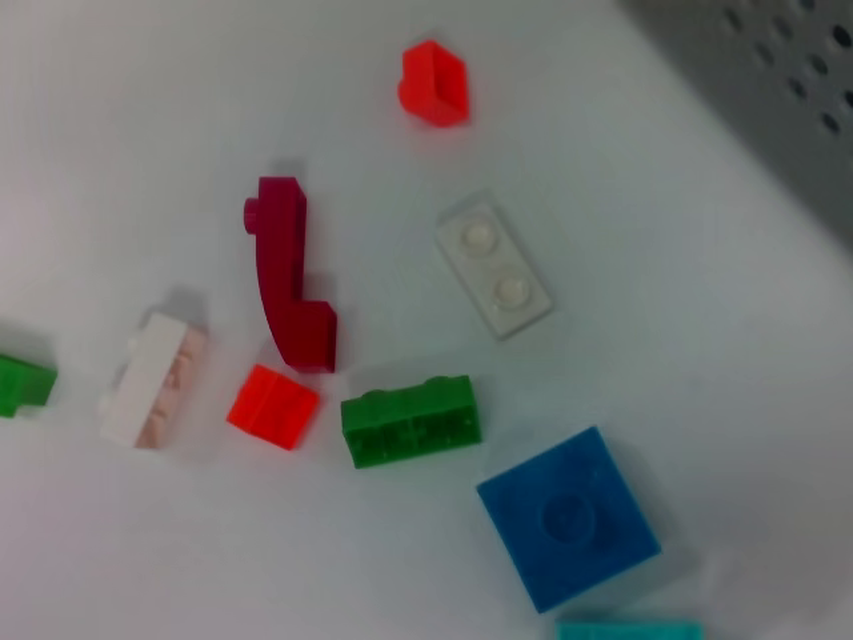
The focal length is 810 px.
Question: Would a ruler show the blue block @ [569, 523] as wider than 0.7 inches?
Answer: yep

